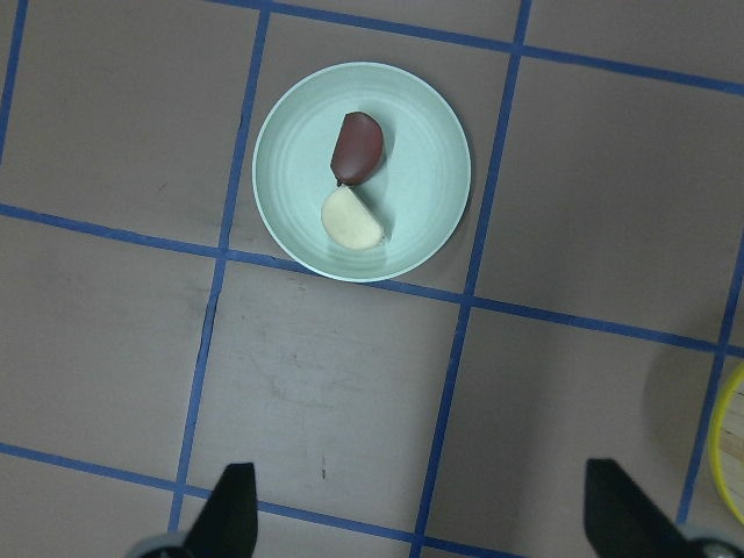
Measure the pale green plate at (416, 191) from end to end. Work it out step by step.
Real size ~ 20.0 cm
Edge pixels: (252, 172), (470, 172)
Size in the image = 470 - 252 = 218 px
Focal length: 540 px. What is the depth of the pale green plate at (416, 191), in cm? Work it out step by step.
Depth = focal length * real size / size in the image = 540 * 20.0 / 218 = 49.5 cm
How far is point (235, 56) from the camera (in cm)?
52.0
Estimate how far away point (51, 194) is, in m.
0.534
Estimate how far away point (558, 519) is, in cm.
51.9
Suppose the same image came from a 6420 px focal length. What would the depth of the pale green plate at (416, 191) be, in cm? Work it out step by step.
Depth = focal length * real size / size in the image = 6420 * 20.0 / 218 = 589.0 cm
